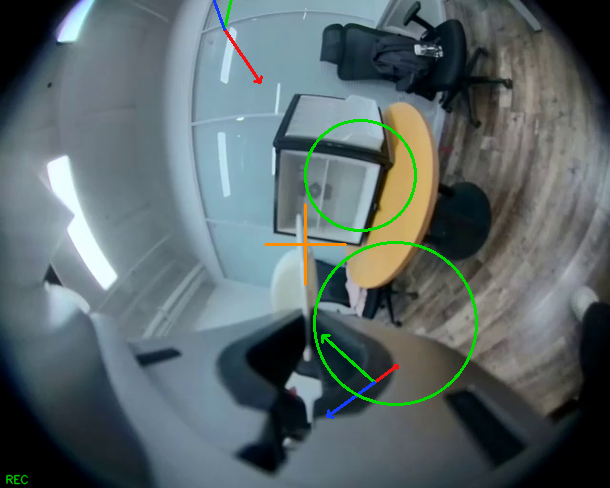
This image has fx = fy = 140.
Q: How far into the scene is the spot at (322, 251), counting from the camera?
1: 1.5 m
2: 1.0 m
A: 1: 1.5 m
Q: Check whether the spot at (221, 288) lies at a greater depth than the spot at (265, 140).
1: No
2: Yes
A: 2: Yes
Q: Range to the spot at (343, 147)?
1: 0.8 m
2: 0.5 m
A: 2: 0.5 m
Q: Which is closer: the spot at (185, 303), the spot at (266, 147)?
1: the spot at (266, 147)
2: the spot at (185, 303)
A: 1: the spot at (266, 147)
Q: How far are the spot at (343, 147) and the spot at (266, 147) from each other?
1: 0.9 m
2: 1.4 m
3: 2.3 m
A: 1: 0.9 m
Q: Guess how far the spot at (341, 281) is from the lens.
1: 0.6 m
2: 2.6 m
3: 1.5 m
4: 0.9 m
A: 3: 1.5 m
